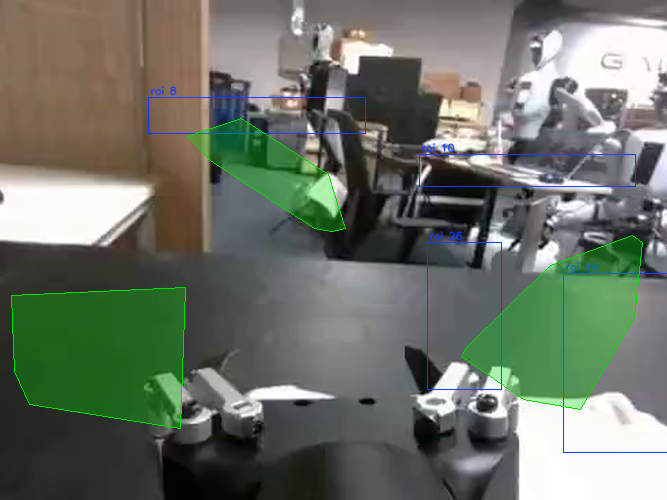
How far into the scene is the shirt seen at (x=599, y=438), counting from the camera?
0.31 m.
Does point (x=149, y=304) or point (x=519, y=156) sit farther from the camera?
Point (x=519, y=156).
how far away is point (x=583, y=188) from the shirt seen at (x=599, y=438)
1.56 m.
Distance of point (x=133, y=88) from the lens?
1.27 m.
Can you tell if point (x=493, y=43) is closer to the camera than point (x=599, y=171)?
No.
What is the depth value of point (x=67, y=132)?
1.25 m.
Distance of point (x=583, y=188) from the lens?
1.66 m.
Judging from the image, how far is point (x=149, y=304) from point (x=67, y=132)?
1.06 m.
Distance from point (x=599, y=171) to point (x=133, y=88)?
1.94 m.
